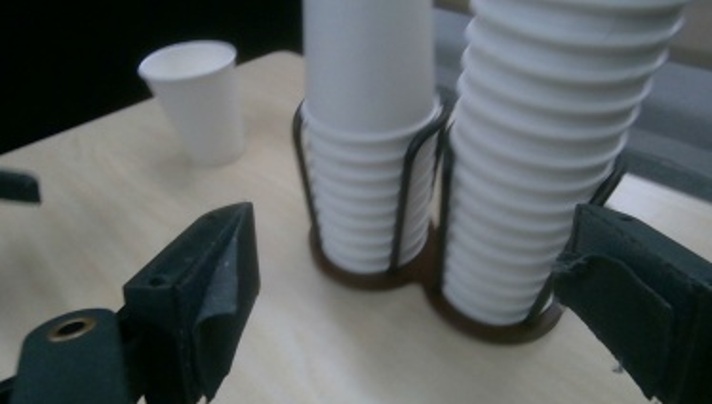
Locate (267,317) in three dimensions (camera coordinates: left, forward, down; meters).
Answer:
(0.065, 0.308, 0.085)

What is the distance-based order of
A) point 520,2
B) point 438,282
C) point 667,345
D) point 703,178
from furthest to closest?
1. point 703,178
2. point 438,282
3. point 520,2
4. point 667,345

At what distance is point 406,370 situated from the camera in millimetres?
271

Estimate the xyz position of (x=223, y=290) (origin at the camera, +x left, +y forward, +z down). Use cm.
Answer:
(2.4, 7.5, 1.6)

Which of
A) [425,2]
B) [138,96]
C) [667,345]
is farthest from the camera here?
[138,96]

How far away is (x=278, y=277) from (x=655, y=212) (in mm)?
343

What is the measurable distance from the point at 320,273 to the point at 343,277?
26mm

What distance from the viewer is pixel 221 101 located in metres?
0.412

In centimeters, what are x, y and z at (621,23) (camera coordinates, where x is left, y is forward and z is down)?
(-10.1, 15.2, -6.8)

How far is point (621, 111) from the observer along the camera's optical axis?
17.5 centimetres

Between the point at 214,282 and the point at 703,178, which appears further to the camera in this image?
the point at 703,178

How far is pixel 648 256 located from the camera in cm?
7.1

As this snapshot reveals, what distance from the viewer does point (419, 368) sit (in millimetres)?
271

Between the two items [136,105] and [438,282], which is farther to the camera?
[136,105]

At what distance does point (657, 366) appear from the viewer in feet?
0.222

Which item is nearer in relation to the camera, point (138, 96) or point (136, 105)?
point (136, 105)

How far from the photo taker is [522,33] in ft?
0.541

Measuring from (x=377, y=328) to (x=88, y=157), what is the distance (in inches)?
15.58

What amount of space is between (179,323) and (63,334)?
16 millimetres

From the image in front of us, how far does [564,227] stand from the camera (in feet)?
0.719

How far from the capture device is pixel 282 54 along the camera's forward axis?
690 millimetres

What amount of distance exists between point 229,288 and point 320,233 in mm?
247

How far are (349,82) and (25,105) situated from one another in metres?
0.720
